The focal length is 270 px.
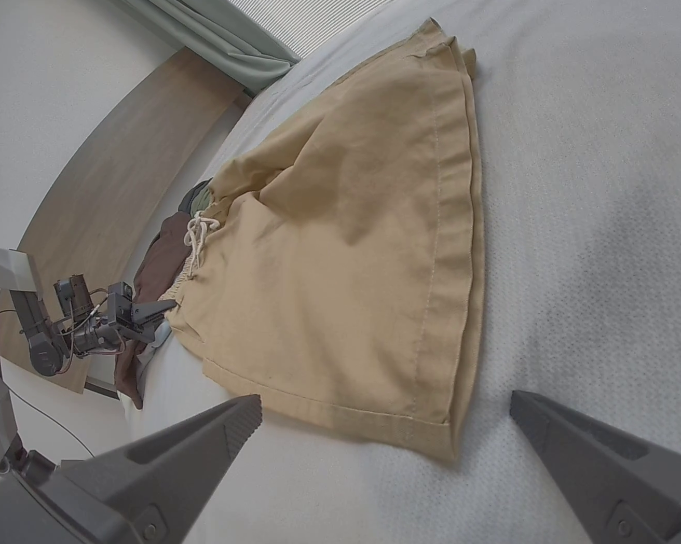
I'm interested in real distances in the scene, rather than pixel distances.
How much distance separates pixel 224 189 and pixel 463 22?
1.253 feet

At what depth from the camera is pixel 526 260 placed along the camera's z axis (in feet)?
0.300

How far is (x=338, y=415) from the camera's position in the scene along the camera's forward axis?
0.404 feet

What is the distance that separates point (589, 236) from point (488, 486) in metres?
0.099

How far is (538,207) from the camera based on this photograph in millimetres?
95

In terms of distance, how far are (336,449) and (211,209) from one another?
41.3 cm

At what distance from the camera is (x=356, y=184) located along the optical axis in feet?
0.576

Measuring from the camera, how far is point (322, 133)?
188 millimetres

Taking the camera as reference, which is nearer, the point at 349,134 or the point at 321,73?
the point at 349,134

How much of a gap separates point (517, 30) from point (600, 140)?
17.6 cm

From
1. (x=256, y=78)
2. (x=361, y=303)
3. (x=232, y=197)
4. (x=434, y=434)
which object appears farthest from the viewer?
(x=256, y=78)

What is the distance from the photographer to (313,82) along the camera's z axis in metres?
0.529

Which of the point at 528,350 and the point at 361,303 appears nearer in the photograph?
the point at 528,350

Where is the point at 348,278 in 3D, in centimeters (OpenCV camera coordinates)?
(0.5, 0.4, 16.3)

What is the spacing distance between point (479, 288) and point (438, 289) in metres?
0.019

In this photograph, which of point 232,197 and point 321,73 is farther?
point 321,73

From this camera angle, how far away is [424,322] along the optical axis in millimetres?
113

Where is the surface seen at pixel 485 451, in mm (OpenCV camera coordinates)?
(48, 63, 74)

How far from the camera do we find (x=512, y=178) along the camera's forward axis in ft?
0.359

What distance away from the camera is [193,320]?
31.6 cm

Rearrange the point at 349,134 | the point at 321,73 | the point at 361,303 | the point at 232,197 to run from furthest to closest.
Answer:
1. the point at 321,73
2. the point at 232,197
3. the point at 349,134
4. the point at 361,303

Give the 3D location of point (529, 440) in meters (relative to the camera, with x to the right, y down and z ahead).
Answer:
(0.058, 0.055, 0.064)

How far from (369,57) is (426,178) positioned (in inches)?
13.10
